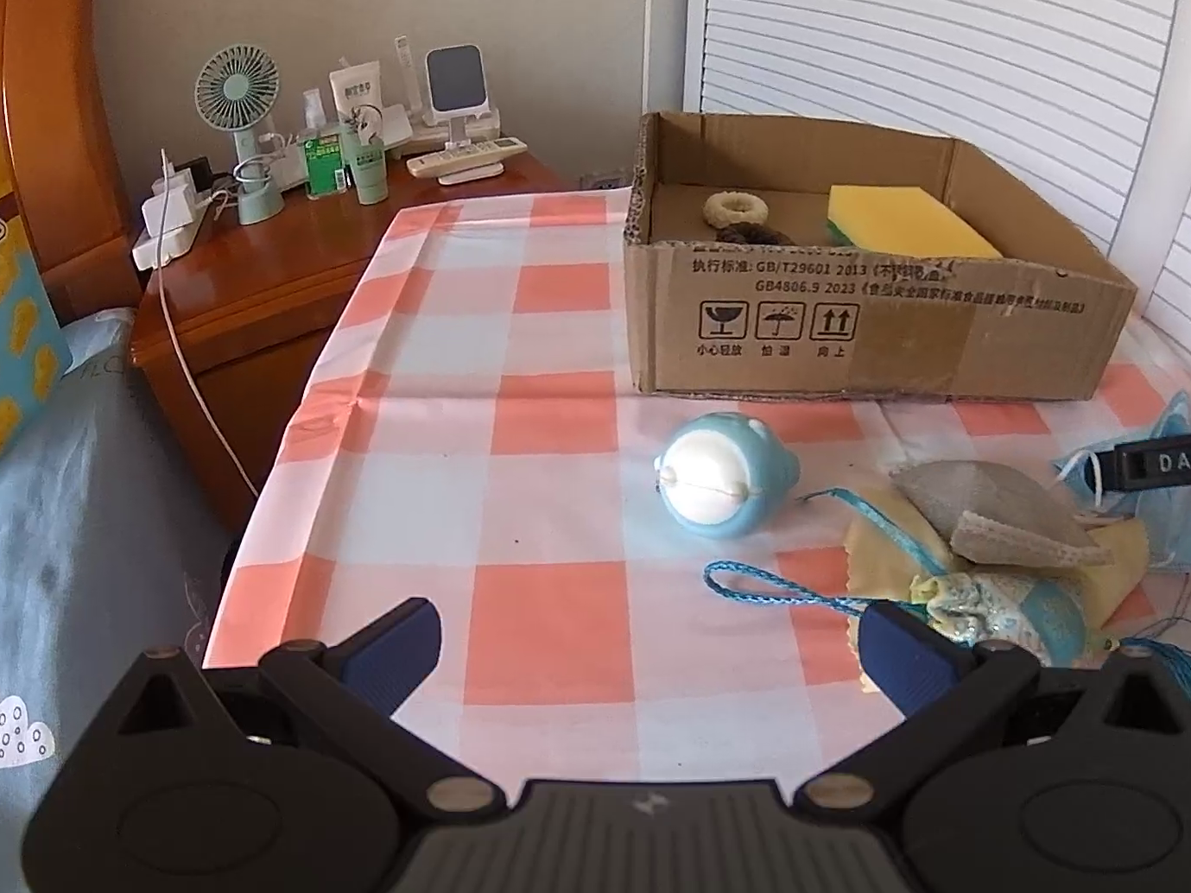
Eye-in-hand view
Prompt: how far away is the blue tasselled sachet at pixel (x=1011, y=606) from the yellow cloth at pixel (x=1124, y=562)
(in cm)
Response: 7.8 centimeters

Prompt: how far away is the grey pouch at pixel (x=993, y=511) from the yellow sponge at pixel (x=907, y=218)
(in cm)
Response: 21.5 centimeters

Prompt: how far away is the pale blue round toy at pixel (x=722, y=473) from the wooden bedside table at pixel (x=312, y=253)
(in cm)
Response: 51.0 centimeters

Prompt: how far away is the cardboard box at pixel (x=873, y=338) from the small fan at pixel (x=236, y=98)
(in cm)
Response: 69.5 centimeters

